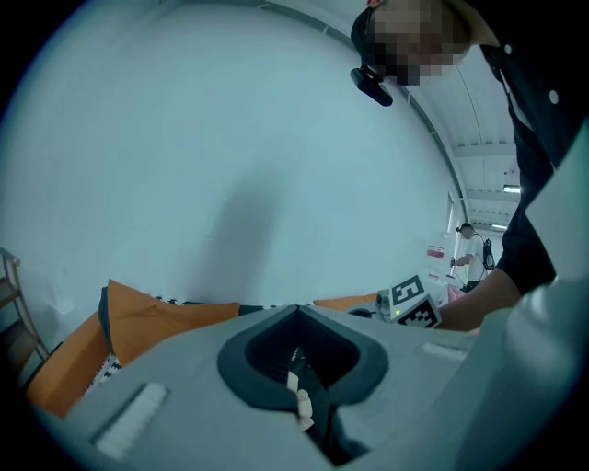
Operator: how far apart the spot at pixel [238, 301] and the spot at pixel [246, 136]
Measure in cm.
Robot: Best guess: 71.5 centimeters.
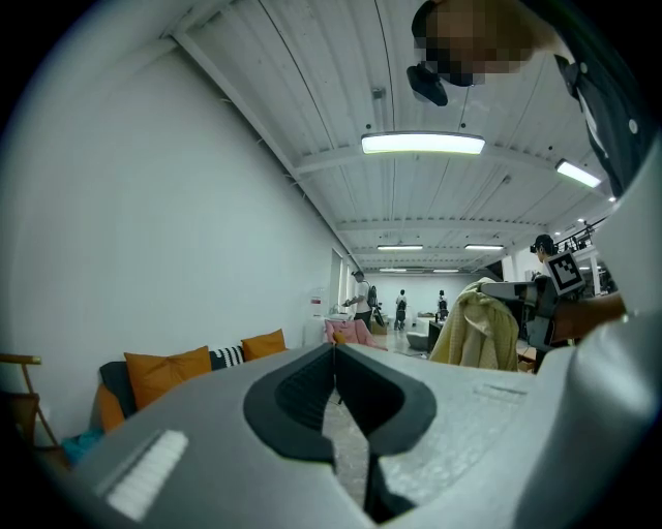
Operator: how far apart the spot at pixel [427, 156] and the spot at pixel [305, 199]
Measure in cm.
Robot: Best guess: 191.2 centimeters.
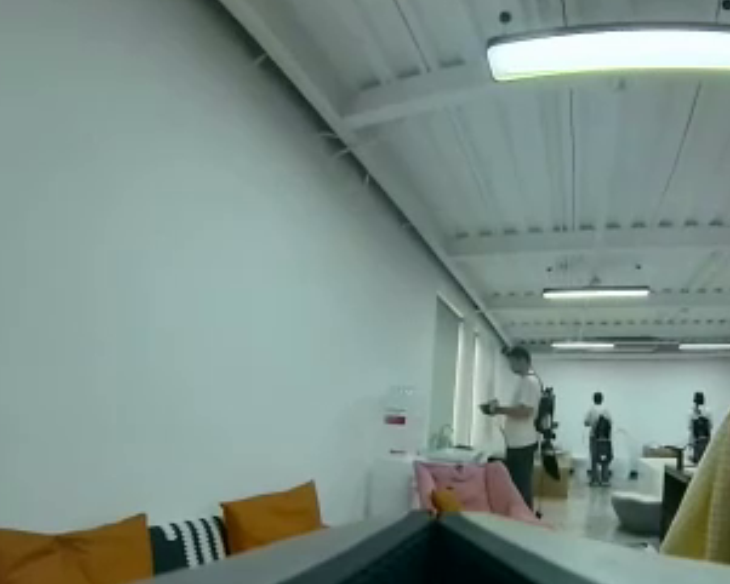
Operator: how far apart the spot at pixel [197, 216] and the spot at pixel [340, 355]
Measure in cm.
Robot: Best guess: 116.1 centimeters.
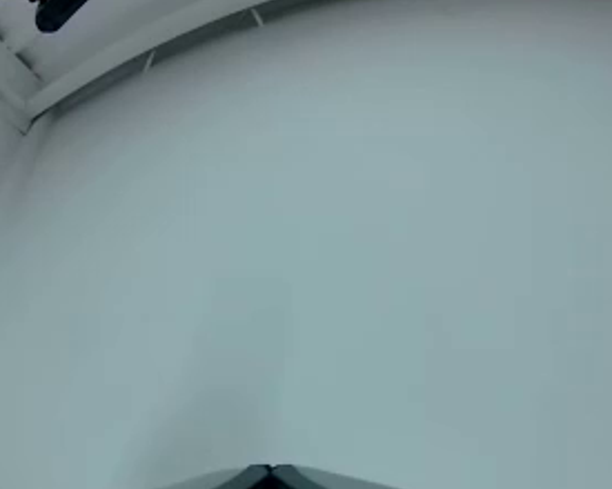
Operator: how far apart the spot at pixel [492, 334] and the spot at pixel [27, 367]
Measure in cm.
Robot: Best guess: 120.0 centimeters.
